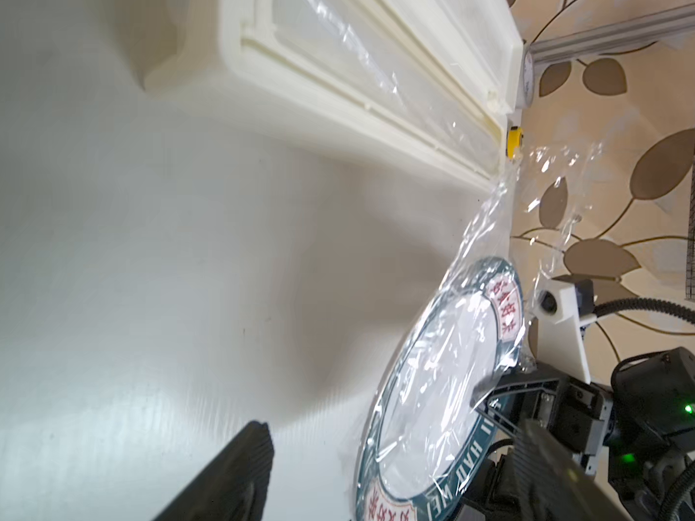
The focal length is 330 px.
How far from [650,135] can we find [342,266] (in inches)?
27.73

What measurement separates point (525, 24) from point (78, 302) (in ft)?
2.699

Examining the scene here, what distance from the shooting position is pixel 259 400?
0.232 m

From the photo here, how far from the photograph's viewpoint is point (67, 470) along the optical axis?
0.540 ft

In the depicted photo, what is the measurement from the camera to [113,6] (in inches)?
6.20

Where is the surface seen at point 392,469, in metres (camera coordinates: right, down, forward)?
(0.030, 0.123, 0.207)

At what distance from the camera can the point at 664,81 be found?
547 millimetres

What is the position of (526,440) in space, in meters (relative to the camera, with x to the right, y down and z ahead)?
(0.048, 0.045, 0.083)

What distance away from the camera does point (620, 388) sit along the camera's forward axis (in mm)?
282

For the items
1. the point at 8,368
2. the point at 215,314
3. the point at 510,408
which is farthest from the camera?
the point at 510,408

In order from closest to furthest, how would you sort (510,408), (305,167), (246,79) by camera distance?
1. (246,79)
2. (305,167)
3. (510,408)

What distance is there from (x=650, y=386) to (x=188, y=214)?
0.391 m

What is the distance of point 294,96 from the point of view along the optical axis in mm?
135

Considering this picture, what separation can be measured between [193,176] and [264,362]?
0.386ft

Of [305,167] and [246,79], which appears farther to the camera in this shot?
[305,167]

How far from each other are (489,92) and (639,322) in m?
0.572

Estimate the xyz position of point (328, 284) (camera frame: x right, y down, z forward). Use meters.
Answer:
(-0.013, 0.018, 0.270)

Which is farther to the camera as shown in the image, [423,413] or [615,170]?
[615,170]

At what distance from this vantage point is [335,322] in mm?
280

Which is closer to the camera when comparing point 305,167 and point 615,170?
point 305,167

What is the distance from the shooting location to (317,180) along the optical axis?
0.251 metres

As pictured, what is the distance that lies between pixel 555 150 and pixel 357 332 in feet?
2.131

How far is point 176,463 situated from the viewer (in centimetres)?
19.8
